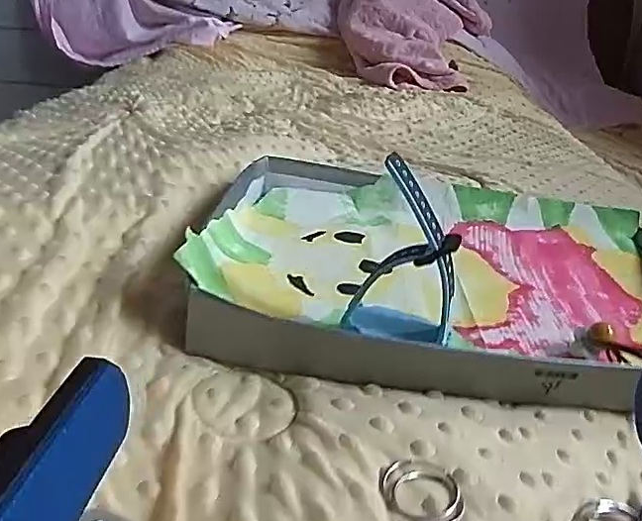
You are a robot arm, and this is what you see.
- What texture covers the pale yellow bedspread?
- Small raised dots
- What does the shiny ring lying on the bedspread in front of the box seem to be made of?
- Silvery metal
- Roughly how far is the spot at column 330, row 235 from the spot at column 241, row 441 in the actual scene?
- The distance separating the spot at column 330, row 235 and the spot at column 241, row 441 is roughly 23.0 centimetres.
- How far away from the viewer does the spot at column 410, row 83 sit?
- Judging by eye, the spot at column 410, row 83 is 110.1 centimetres from the camera.
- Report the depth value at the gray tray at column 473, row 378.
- The depth of the gray tray at column 473, row 378 is 28.3 centimetres.
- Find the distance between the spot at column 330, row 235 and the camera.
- Looking through the camera, the spot at column 330, row 235 is about 44.8 centimetres away.
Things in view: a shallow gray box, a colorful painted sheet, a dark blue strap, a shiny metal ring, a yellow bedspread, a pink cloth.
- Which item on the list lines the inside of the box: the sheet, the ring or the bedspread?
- Sheet
